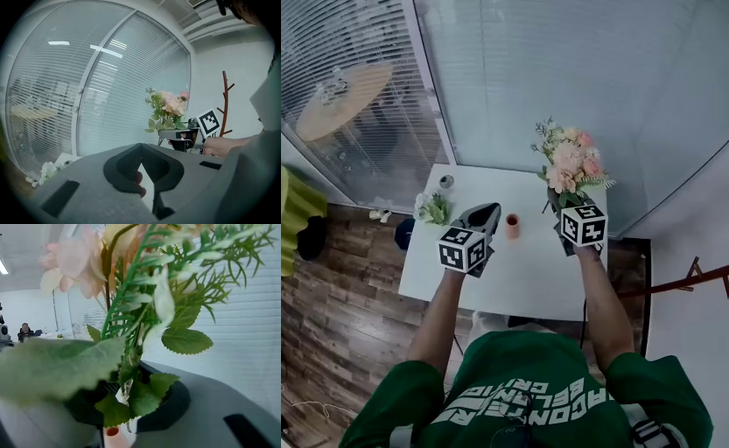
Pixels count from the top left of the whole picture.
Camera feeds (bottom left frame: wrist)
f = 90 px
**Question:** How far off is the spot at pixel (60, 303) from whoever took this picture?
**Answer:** 1.5 m, roughly.

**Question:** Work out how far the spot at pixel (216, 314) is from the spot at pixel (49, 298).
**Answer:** Just about 4.4 m.

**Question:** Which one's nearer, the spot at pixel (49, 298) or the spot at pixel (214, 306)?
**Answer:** The nearer one is the spot at pixel (214, 306).

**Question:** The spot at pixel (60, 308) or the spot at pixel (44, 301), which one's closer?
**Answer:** Should be the spot at pixel (60, 308).

